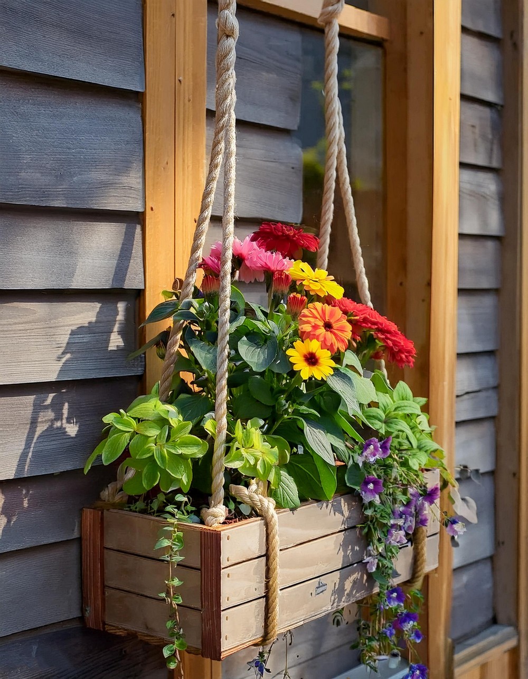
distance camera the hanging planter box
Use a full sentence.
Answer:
The camera is separated from the hanging planter box by 141 centimetres.
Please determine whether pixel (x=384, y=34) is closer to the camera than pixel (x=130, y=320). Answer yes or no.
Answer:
no
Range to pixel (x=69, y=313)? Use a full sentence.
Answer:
The distance between the camera and pixel (x=69, y=313) comes out to 155 centimetres.
